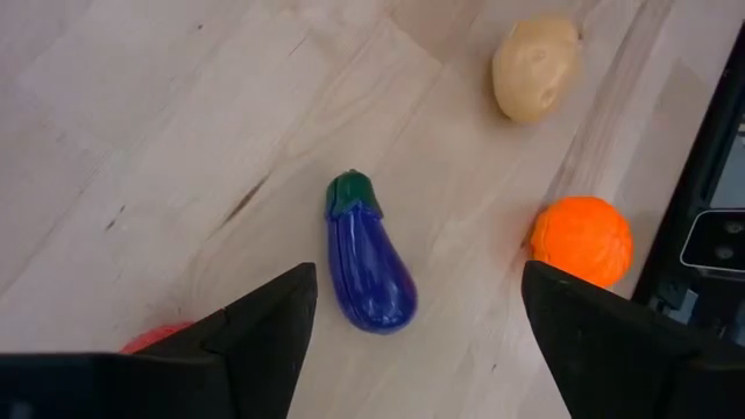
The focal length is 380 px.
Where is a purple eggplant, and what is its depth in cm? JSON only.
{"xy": [367, 262], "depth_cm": 15.0}
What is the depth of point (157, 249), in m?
0.15
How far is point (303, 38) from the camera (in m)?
0.18
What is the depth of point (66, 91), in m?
0.14
